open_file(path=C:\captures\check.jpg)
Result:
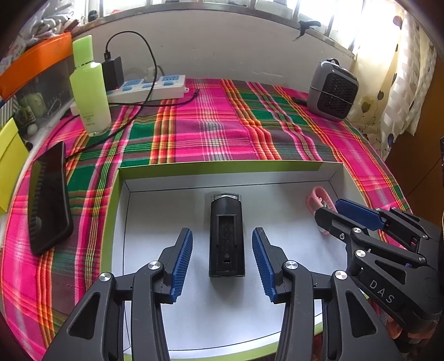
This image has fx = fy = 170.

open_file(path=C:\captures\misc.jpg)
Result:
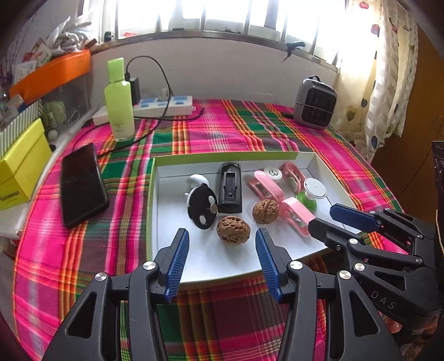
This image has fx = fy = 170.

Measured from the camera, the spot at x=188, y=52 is 399 millimeters away.
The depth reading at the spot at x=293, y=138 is 340 millimeters.
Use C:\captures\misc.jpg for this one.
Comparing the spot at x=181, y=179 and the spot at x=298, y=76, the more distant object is the spot at x=298, y=76.
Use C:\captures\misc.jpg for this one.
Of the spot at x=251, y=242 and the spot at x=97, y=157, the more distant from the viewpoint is the spot at x=97, y=157.
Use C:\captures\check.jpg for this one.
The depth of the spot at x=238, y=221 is 127 millimeters.
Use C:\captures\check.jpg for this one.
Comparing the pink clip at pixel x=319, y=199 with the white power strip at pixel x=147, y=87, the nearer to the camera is the pink clip.
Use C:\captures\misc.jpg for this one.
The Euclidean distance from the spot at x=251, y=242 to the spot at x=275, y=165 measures 126 millimeters.
